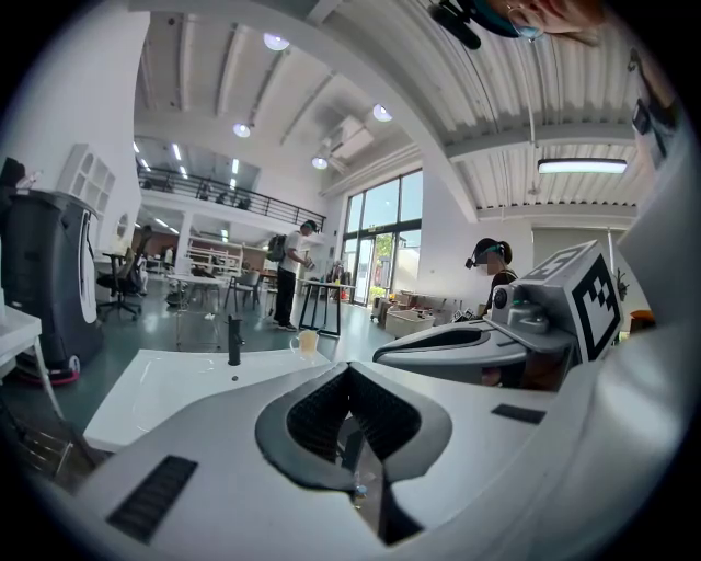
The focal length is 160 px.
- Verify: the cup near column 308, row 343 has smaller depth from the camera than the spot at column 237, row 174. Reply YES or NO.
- YES
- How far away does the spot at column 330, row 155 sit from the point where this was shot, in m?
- Around 5.172 m.
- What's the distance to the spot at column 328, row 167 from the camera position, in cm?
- Looks like 676.0 cm.
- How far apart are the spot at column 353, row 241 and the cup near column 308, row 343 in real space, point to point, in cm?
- Looks like 579.4 cm.
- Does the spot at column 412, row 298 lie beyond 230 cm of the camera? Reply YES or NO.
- YES
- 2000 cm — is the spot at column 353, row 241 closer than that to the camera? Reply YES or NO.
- YES
